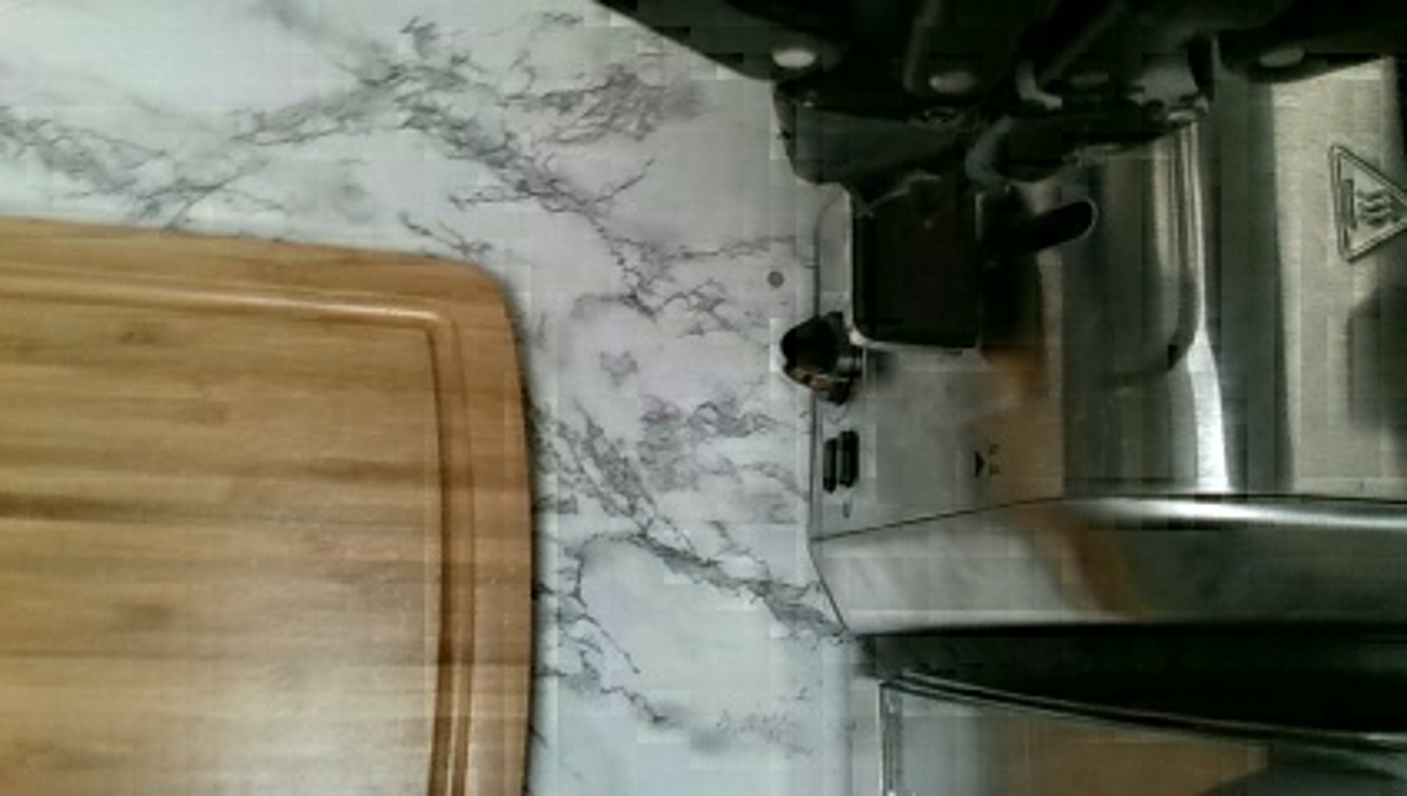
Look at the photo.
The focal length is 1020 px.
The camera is 33.8 centimetres above the counter.
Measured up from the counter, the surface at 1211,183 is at 18.3 centimetres.
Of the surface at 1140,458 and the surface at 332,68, the surface at 1140,458 is higher.
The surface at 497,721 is 1.9 centimetres above the counter.
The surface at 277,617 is 1.9 centimetres above the counter.
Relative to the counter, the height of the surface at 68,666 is 2.0 centimetres.
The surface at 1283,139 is 18.8 centimetres above the counter.
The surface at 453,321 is 1.9 centimetres above the counter.
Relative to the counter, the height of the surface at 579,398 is 0.0 centimetres.
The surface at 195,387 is 1.9 centimetres above the counter.
